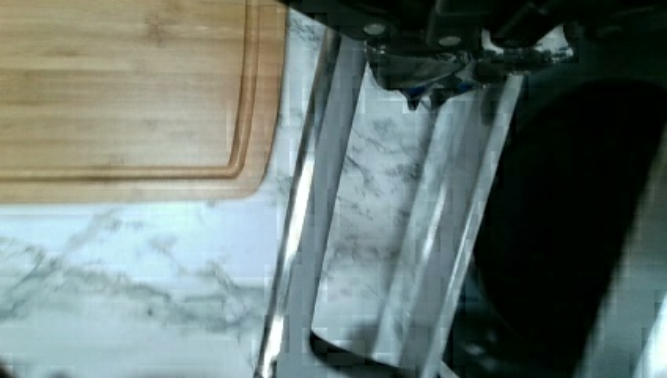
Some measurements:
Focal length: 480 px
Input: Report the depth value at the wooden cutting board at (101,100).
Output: 0.300 meters
